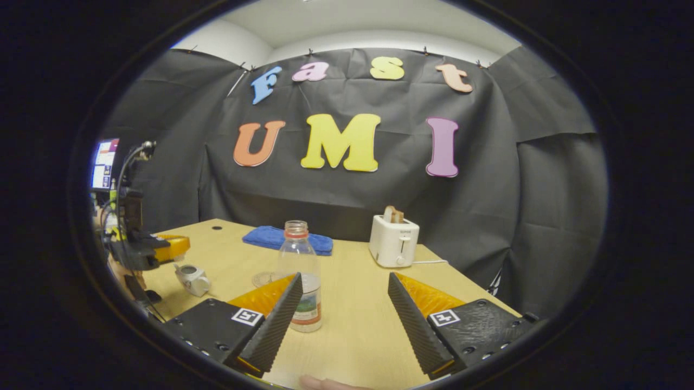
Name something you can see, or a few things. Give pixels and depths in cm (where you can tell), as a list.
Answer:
- tabletop [358, 319]: 25.0 cm
- teapot [192, 278]

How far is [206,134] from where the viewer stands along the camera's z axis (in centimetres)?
85.1

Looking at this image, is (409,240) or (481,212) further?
(481,212)

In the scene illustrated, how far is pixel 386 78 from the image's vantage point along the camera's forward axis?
723 mm

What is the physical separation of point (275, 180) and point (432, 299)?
84.2 centimetres

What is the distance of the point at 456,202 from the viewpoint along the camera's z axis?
63.8cm

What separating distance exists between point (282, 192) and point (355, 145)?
0.416 metres

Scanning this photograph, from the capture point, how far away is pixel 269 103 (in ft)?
2.803

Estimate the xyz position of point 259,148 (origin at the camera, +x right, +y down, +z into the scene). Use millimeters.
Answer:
(-484, -310, 833)

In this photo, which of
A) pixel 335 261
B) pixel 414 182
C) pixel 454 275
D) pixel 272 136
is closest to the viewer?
pixel 454 275

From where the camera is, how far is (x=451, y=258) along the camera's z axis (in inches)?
24.92

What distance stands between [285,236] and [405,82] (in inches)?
38.58

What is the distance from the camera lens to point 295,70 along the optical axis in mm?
854

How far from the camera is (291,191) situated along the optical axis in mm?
785

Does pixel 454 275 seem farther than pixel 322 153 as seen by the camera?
No

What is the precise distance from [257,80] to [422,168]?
4.509 ft

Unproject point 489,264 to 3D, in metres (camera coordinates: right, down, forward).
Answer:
(0.646, 0.341, 0.545)

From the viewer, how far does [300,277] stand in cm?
13.7
